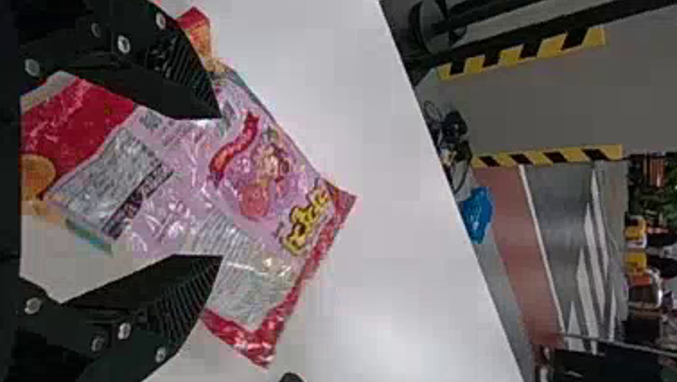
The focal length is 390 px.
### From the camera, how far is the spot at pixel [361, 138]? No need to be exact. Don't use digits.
forty-seven centimetres

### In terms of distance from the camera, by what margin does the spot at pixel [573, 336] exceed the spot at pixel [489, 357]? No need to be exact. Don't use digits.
three hundred fifty-one centimetres

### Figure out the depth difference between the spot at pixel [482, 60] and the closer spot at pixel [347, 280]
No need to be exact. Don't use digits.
one hundred fifty-seven centimetres

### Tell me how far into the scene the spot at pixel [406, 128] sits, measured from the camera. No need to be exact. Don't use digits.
fifty-five centimetres

